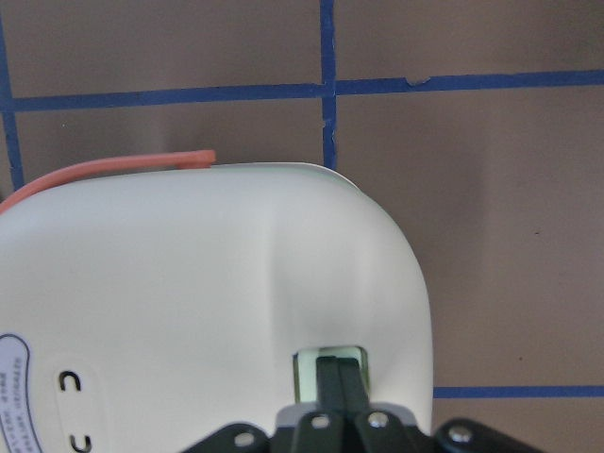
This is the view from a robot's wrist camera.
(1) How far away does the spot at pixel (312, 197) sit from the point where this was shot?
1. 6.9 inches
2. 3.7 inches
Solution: 1
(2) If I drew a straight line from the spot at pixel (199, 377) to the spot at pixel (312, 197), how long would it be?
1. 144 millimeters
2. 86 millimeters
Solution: 2
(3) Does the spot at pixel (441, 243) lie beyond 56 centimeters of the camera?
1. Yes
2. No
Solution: 2
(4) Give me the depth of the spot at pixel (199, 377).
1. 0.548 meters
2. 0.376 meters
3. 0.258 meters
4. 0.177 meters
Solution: 4
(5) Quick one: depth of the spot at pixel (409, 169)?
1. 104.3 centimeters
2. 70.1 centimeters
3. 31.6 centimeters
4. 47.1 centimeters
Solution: 3
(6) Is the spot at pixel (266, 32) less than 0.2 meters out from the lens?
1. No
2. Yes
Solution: 1
